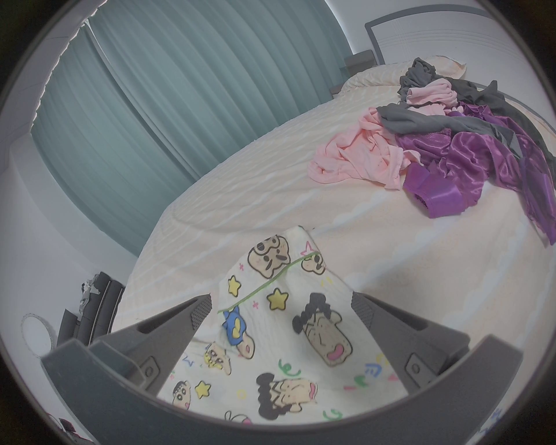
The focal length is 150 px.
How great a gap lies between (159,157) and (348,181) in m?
1.51

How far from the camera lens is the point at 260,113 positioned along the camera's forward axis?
1.03m

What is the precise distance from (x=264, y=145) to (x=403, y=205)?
2.036 ft

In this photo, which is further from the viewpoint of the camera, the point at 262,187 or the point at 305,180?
the point at 262,187

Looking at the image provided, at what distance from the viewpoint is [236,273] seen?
15.5 centimetres

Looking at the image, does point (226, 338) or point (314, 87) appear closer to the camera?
point (226, 338)

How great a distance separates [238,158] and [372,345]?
818 mm

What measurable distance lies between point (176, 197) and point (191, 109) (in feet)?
2.76

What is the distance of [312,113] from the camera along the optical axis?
26.85 inches

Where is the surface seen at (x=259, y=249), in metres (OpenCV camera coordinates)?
(-0.019, 0.027, 0.153)

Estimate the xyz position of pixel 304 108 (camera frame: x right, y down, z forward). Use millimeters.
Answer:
(228, -958, 1066)

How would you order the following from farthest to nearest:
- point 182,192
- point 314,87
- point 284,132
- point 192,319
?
1. point 182,192
2. point 314,87
3. point 284,132
4. point 192,319

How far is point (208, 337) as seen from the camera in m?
0.16

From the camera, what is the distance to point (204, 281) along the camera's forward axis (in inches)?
9.11

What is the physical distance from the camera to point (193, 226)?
41.5 centimetres

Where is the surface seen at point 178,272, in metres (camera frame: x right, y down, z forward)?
(-0.226, 0.114, 0.295)

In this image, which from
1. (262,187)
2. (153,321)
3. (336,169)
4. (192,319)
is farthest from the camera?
(262,187)

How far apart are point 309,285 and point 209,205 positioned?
0.42 m

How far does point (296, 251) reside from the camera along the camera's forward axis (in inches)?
6.72

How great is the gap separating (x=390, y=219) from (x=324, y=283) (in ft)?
0.34

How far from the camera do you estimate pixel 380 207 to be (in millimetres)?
158

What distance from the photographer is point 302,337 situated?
107mm

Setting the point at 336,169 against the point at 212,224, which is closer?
the point at 336,169
